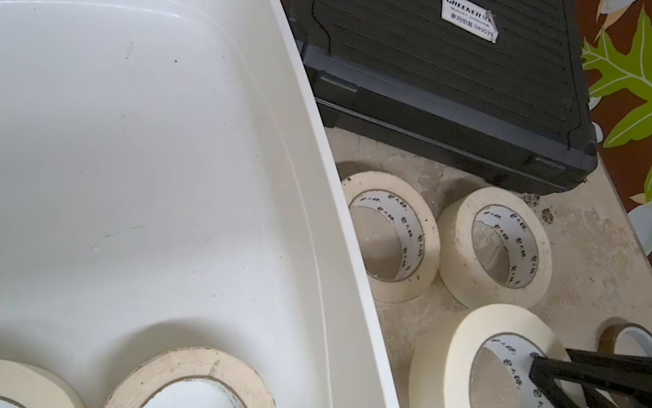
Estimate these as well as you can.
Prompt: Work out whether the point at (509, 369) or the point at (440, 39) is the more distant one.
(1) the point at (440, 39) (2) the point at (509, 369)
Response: (1)

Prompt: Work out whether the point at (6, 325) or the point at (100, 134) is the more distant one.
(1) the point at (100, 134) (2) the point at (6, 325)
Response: (1)

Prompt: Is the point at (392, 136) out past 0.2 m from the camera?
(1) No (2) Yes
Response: (2)

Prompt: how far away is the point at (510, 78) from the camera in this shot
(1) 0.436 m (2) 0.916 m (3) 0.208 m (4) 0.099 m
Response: (1)

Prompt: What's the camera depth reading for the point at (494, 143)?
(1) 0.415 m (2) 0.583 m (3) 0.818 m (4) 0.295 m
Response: (1)

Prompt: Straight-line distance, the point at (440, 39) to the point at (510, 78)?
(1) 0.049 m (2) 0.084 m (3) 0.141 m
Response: (2)

